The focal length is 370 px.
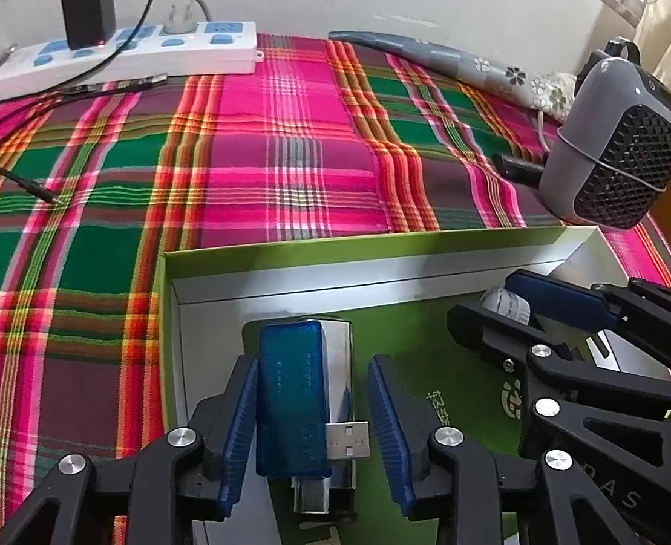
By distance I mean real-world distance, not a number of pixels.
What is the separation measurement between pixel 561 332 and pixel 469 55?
306 millimetres

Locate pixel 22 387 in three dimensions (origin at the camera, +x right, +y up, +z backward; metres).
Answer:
(-0.127, -0.048, -0.107)

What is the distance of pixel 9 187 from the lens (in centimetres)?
15.8

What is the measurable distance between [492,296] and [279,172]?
131 millimetres

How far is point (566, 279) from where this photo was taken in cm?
20.7

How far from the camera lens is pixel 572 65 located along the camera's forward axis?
54.1 cm

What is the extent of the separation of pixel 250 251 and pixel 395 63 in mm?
319

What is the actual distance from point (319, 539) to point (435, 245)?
12.6 centimetres

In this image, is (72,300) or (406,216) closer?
(72,300)

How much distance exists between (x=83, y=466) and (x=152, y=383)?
0.068 meters

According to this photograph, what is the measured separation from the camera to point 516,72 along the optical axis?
0.325m

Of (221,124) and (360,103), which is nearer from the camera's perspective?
(221,124)

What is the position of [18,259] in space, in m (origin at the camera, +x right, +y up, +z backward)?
(-0.158, 0.006, -0.137)

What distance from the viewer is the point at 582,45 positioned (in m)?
0.501

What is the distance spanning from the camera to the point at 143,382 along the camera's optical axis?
0.125 metres

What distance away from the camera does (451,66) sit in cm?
34.0

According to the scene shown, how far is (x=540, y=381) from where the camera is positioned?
9.9 cm

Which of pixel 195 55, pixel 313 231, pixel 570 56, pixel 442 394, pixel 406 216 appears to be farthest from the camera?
pixel 570 56

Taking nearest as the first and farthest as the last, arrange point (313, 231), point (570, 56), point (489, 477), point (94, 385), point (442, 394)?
1. point (489, 477)
2. point (94, 385)
3. point (442, 394)
4. point (313, 231)
5. point (570, 56)

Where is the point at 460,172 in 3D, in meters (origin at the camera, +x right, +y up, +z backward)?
(0.084, 0.066, -0.234)

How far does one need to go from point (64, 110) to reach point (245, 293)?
0.222 m

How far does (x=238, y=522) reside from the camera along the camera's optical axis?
0.103 meters

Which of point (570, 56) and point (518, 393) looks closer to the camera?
point (518, 393)
